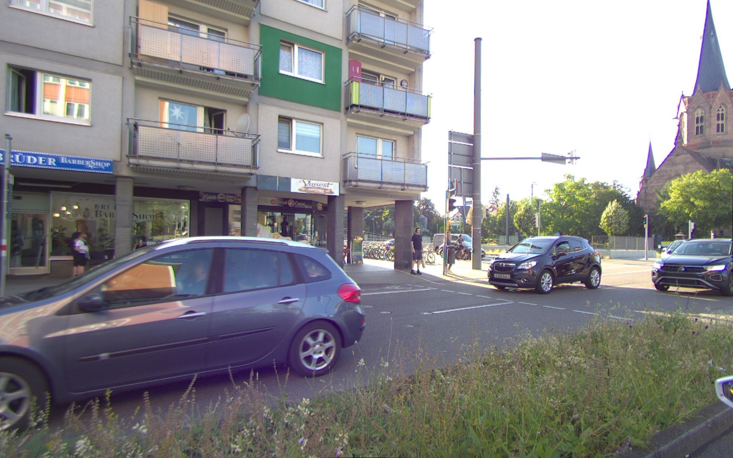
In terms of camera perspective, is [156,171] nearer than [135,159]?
No

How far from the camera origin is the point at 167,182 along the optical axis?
13524mm

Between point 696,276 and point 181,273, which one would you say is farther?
point 696,276

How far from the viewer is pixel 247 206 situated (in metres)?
13.5

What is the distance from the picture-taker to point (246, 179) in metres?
13.3

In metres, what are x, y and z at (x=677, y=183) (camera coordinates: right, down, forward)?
(58.30, -8.77, 71.25)

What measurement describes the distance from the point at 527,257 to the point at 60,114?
14071 mm

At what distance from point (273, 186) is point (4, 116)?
7371mm

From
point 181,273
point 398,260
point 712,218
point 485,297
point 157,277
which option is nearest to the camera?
point 157,277

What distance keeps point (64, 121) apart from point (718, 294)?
1831cm

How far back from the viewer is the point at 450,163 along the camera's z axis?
63.3 feet

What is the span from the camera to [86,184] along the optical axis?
1311 cm

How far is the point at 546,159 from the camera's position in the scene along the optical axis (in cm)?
2219

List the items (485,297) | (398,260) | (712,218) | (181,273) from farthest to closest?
(712,218), (398,260), (485,297), (181,273)

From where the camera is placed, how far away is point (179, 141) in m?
11.4

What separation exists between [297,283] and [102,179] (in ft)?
38.1

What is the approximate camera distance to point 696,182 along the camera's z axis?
6924 centimetres

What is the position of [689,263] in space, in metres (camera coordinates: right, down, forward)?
(9.18, 0.88, 10.79)

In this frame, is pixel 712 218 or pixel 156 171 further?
pixel 712 218

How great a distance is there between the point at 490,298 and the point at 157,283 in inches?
310

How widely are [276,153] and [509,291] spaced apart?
9155 mm

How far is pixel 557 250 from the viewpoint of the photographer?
37.8 feet

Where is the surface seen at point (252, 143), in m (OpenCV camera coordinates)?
(-3.97, -2.89, 12.83)
